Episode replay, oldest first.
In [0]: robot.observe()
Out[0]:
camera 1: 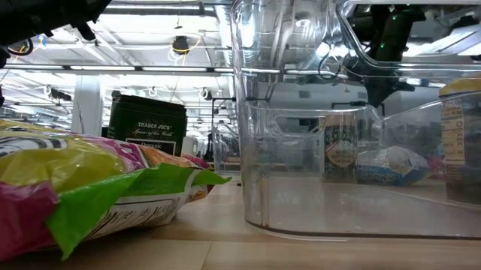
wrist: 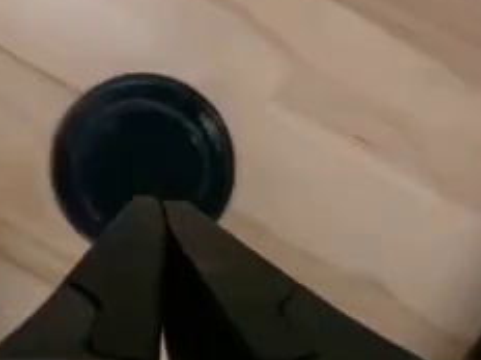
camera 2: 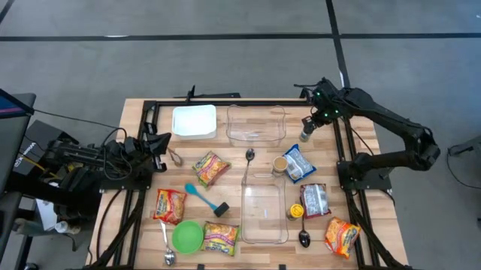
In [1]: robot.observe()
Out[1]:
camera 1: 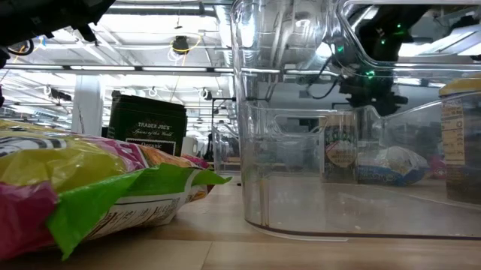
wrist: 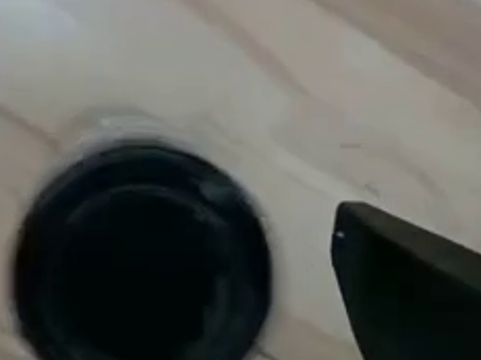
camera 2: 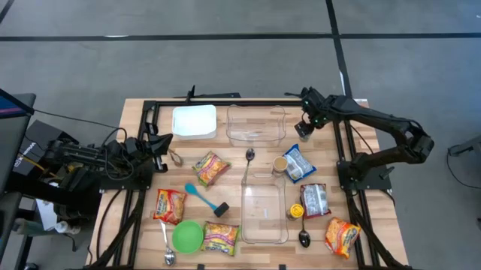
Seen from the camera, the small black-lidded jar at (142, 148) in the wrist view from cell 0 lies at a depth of 157 millimeters.
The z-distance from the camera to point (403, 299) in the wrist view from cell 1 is 92 millimeters.
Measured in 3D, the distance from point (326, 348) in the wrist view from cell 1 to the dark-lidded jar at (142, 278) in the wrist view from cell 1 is 140 millimeters.
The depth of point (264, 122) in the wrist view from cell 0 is 267 millimeters.
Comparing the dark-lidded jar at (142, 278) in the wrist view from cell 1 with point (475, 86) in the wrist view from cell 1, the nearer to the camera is the dark-lidded jar at (142, 278) in the wrist view from cell 1.
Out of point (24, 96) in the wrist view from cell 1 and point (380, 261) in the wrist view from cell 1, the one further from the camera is point (24, 96) in the wrist view from cell 1.
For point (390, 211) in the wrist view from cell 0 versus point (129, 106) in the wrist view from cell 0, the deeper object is point (390, 211) in the wrist view from cell 0.
